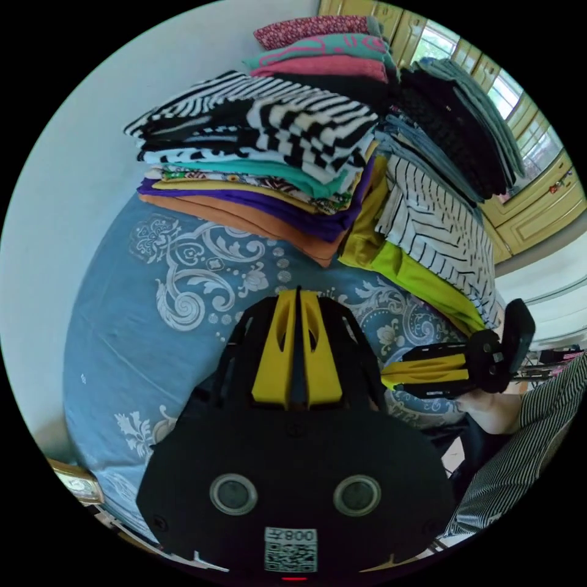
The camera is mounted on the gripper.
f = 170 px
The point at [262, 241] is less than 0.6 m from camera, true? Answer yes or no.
yes

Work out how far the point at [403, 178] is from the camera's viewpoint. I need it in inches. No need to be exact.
approximately 14 in

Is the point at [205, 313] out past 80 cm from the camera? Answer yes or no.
no

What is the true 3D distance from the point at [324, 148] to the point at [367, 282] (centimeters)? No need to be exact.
approximately 31 cm

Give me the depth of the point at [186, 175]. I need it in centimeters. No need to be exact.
approximately 25 cm

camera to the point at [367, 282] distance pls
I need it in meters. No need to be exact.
approximately 0.39 m

